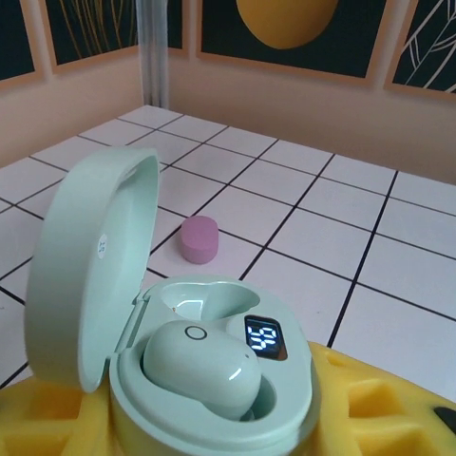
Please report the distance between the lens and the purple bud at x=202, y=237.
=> 39.4 centimetres
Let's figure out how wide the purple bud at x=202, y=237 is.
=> 4.1 centimetres
